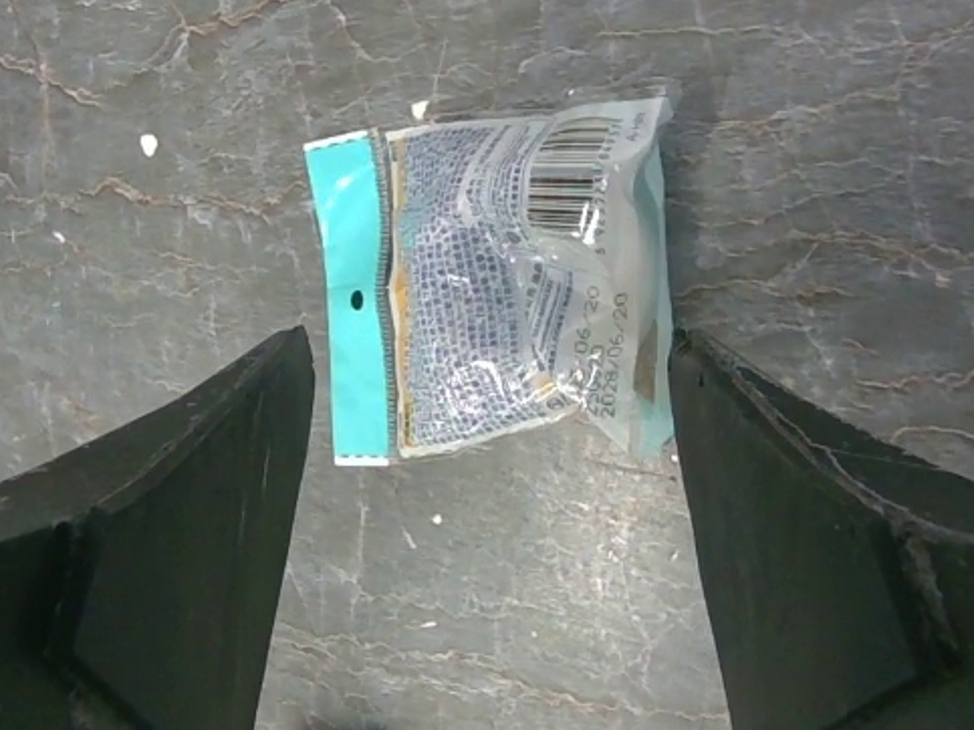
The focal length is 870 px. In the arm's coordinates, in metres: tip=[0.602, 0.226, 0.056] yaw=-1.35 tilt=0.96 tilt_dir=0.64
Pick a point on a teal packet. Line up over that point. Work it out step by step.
Teal packet: at (493, 234)
Going straight down, the gripper lands at: (545, 332)
Error right in the image ≈ -0.012 m
Error up in the image ≈ 0.018 m
Image right, in the arm's axes = (cos(yaw), sin(yaw)) = (cos(-1.35), sin(-1.35)) = (0.219, -0.976)
Image up, in the arm's axes = (-sin(yaw), cos(yaw)) = (0.976, 0.219)
Move = error right × image right + error up × image up = -0.012 × (0.219, -0.976) + 0.018 × (0.976, 0.219) = (0.015, 0.016) m
New position = tip + move = (0.602, 0.226) + (0.015, 0.016) = (0.617, 0.242) m
Distance to move = √(0.015² + 0.016²) = 0.022 m
Already lined up (within 0.02 m)? 0.022 ≥ 0.02, so no
